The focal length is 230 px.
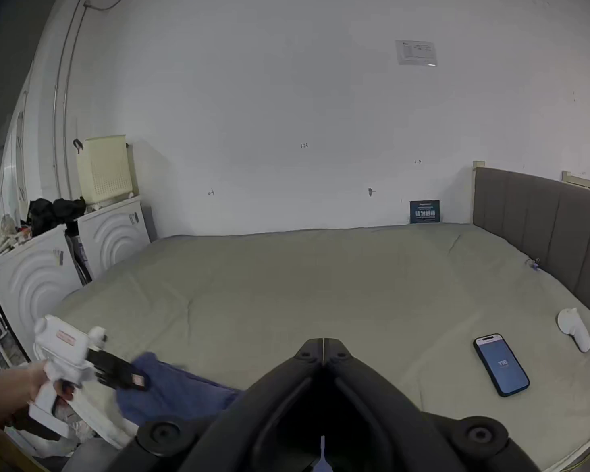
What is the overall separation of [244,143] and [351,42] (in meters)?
0.845

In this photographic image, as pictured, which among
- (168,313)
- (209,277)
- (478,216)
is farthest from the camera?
(478,216)

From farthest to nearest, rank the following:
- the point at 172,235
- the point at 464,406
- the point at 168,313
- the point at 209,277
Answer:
the point at 172,235 → the point at 209,277 → the point at 168,313 → the point at 464,406

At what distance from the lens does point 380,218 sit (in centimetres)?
121.4

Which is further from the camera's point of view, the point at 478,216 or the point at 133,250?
the point at 133,250

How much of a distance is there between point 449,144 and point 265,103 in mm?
1047

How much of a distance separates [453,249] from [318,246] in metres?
0.568

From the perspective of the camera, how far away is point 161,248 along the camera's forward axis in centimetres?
128.5

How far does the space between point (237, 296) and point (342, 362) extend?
0.640m

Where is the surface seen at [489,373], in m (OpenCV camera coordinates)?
(0.343, 0.255, 0.260)

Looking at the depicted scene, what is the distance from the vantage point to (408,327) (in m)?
0.437

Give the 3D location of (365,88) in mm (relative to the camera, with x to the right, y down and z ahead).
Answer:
(349, -787, 1012)

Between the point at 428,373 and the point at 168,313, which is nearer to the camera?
the point at 428,373

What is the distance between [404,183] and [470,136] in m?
0.492

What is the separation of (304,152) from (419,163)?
63.2 centimetres

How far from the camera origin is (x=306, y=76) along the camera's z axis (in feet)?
3.484

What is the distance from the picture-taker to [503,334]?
318mm

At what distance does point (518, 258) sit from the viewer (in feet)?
1.661

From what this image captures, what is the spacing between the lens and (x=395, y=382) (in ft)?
1.053

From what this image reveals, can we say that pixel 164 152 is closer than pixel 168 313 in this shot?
No

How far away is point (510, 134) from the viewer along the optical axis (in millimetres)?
835

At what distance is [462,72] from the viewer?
818 millimetres

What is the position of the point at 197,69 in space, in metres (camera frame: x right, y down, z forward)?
(-0.680, -1.081, 1.174)
